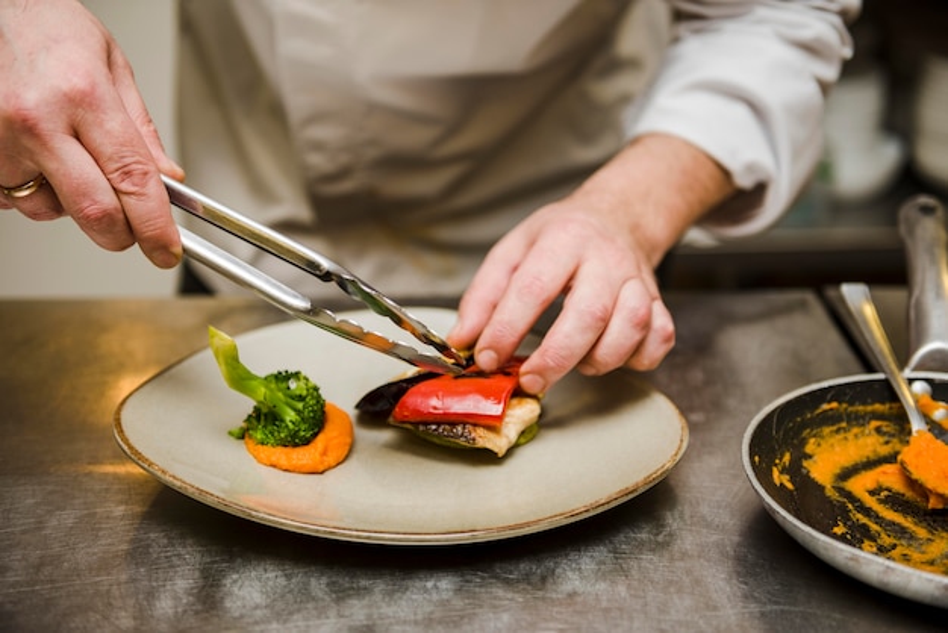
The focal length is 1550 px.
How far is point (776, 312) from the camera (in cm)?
103.9
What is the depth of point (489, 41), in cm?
103.3
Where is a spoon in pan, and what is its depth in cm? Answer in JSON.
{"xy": [923, 436], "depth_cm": 75.9}
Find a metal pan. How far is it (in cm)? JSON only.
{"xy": [854, 406], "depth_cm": 81.6}
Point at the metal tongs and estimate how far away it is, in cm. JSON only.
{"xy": [308, 265], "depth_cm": 77.3}
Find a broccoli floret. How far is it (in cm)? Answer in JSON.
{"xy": [271, 399], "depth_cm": 79.2}
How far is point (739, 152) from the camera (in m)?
0.97
